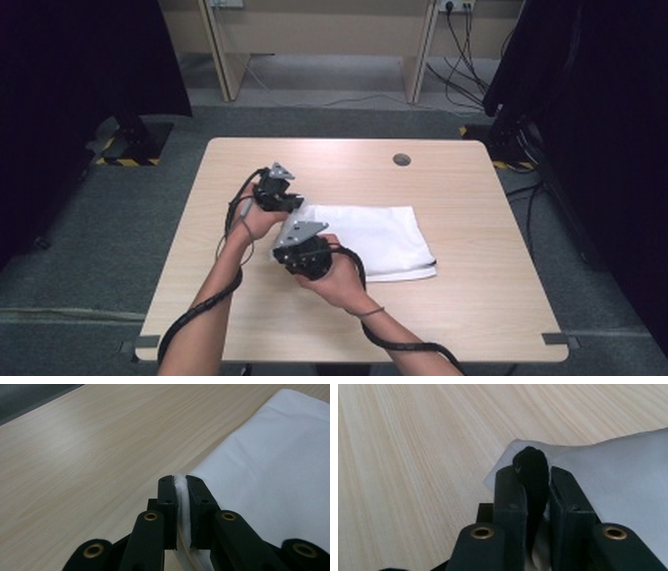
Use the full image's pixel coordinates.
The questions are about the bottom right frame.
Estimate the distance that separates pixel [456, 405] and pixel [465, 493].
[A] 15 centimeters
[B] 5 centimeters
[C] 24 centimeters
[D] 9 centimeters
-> D
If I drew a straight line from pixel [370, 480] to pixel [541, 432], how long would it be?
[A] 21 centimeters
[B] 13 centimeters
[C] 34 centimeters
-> B
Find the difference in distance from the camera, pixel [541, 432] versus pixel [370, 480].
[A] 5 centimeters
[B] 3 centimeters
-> B
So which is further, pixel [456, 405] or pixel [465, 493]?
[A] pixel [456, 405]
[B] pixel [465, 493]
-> A
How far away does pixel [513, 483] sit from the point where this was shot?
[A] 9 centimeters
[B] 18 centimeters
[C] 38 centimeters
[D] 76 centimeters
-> A
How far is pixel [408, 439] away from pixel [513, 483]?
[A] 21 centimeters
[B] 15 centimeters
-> B
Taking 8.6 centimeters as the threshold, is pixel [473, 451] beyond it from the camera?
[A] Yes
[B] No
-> A
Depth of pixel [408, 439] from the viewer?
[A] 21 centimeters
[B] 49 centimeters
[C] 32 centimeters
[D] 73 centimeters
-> A
